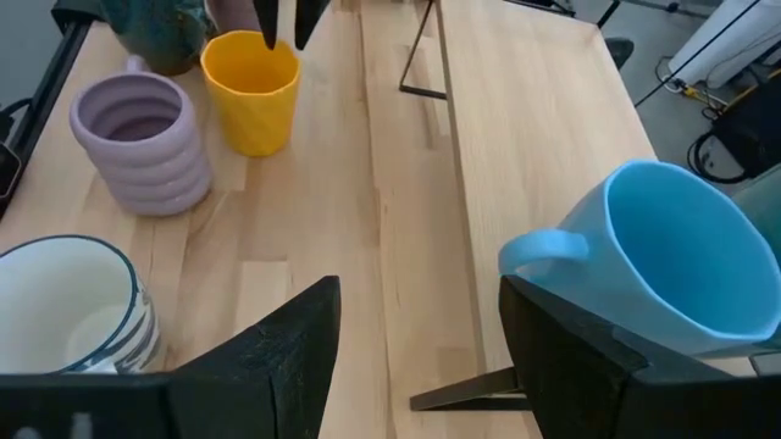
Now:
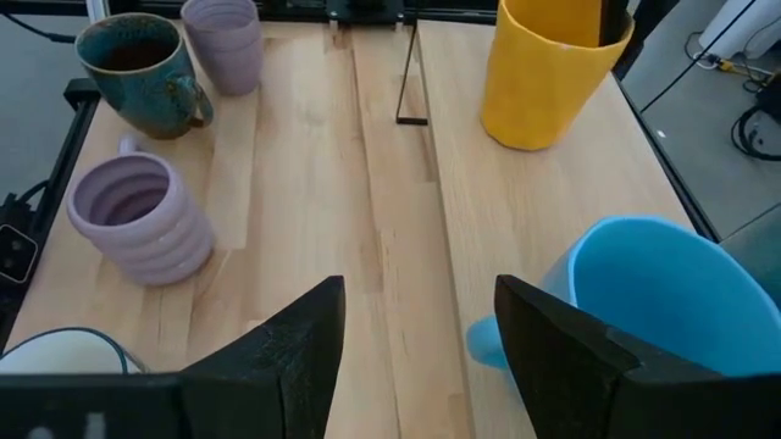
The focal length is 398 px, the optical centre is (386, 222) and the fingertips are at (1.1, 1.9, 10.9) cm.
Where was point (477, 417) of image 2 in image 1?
[487, 347]
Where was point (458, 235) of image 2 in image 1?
[473, 186]
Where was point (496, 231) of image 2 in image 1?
[507, 186]
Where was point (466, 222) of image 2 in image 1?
[481, 175]
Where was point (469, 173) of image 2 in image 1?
[484, 131]
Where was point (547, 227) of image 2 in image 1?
[553, 185]
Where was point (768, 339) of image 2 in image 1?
[768, 290]
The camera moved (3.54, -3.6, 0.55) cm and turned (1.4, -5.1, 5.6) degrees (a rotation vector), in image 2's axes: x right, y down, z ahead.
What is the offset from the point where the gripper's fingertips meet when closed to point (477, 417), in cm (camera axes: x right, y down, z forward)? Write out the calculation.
Match in image 1: (487, 347)
Lens distortion: small
Without the rotation = (487, 347) rotated by (-1.4, 5.1, -5.6) degrees = (539, 349)
Parallax in y = 349 − 417 = -68 px
Pixels from centre = 349 − 222 = 127 px
Depth = (focal length × move down − pixels from centre × move ahead) / parallax = (398 × (-3.6) − 127 × 0.55) / (-68) = (-1432.8 − 69.85) / (-68) = -1502.65 / (-68) = 22.1 cm
Right of the camera = (x − centre x) × depth / focal length = (477 − 386) × 22.1 / 398 = 5.1 cm
Down from the camera = (y − centre y) × depth / focal length = (417 − 222) × 22.1 / 398 = 10.8 cm
From the fingertips = (right, down, depth) − fingertips = (5.1, 10.8, 22.1) − (1.1, 1.9, 10.9) = (4.0, 8.9, 11.2) cm
Between the fingers? no
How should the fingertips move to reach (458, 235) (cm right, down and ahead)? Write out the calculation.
Match in image 1: (473, 186)
Lens distortion: small
Without the rotation = (473, 186) rotated by (-1.4, 5.1, -5.6) degrees = (507, 185)
Parallax in y = 185 − 235 = -50 px
Pixels from centre = 185 − 222 = -37 px
Depth = (focal length × move down − pixels from centre × move ahead) / parallax = (398 × (-3.6) − (-37) × 0.55) / (-50) = (-1432.8 − (-20.35)) / (-50) = -1412.45 / (-50) = 28.2 cm
Right of the camera = (x − centre x) × depth / focal length = (458 − 386) × 28.2 / 398 = 5.1 cm
Down from the camera = (y − centre y) × depth / focal length = (235 − 222) × 28.2 / 398 = 0.9 cm
From the fingertips = (right, down, depth) − fingertips = (5.1, 0.9, 28.2) − (1.1, 1.9, 10.9) = (4.0, -1.0, 17.3) cm
Between the fingers? no
